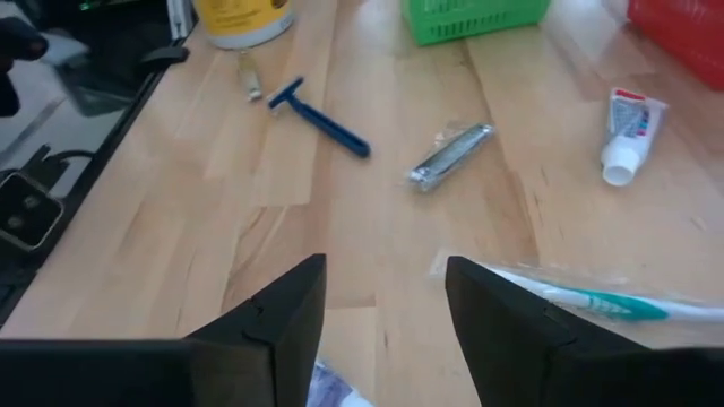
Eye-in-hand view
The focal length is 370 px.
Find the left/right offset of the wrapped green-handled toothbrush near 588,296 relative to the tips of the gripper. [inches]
3.9 to the right
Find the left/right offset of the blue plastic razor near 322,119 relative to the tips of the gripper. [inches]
1.6 to the left
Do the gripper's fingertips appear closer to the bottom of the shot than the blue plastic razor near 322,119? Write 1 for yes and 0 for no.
1
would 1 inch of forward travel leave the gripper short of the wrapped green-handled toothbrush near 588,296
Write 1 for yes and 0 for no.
1
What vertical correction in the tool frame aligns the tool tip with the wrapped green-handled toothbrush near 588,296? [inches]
1.9 down
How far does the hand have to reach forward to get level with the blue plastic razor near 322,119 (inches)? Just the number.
8.4
